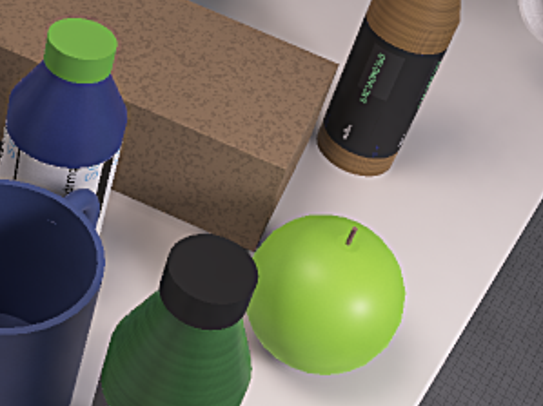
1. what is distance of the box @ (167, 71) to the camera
about 0.550 m
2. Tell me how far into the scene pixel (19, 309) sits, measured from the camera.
about 0.479 m
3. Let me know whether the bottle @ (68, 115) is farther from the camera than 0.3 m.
yes
